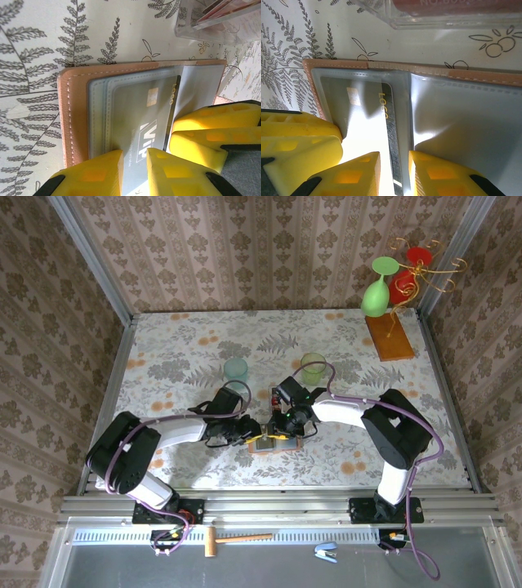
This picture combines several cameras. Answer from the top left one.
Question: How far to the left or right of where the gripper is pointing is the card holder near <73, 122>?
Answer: For the card holder near <73, 122>: 2.8 centimeters to the left.

